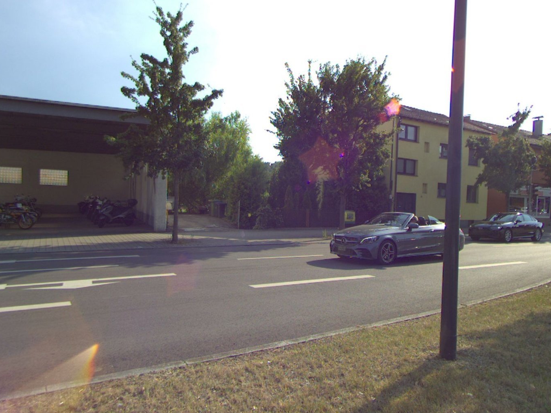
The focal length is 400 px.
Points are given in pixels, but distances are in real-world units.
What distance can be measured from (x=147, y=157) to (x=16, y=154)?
23.8m

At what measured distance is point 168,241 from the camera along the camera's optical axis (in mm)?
14324

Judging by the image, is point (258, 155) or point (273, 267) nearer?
point (273, 267)

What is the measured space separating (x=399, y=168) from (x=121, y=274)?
2250 cm

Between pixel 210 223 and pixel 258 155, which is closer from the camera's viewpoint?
pixel 210 223

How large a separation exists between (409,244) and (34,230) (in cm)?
1422

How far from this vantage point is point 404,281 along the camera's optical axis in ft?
26.0

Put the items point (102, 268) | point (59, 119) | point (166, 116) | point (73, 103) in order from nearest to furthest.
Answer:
1. point (102, 268)
2. point (166, 116)
3. point (73, 103)
4. point (59, 119)

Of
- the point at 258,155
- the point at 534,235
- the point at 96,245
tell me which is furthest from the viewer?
the point at 258,155

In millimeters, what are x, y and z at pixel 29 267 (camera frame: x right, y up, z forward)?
(-5353, -1272, 8659)

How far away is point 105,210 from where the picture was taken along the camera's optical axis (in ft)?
62.2

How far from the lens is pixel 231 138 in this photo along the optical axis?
1150 inches

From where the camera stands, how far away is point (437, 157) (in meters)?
28.8

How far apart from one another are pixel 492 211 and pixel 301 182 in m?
17.9

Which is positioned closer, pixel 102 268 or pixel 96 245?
pixel 102 268

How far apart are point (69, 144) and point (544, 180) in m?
36.5

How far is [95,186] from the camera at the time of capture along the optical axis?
1348 inches

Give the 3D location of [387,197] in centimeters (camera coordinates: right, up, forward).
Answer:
(726, 57, 2604)

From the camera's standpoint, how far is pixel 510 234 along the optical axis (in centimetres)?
2004

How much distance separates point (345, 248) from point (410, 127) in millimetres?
18836

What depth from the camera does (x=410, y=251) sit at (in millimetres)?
11385

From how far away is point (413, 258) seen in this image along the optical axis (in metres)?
11.4

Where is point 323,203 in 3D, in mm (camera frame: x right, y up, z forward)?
(2978, 213, 24724)
